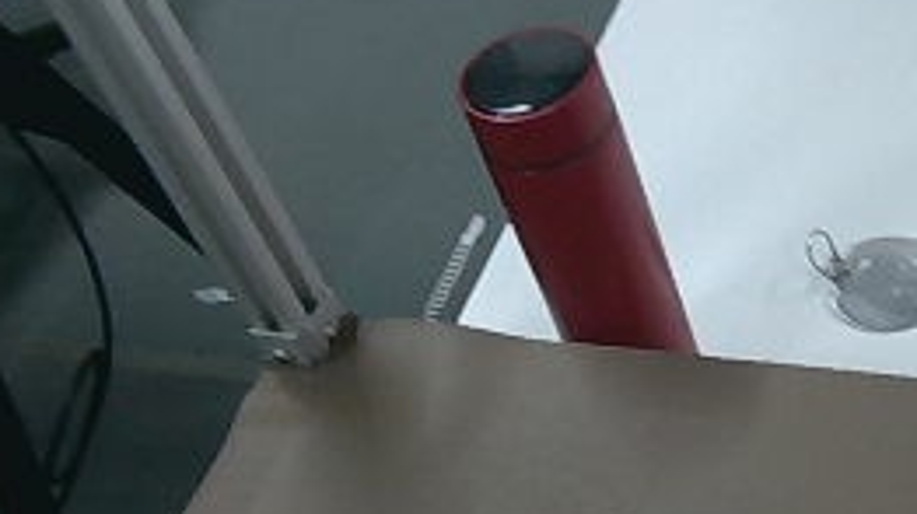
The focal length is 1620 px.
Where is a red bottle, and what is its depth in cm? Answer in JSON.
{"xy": [533, 92], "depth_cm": 62.2}
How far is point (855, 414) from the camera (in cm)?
65.5
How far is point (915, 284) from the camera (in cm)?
75.6
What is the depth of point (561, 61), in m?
0.630
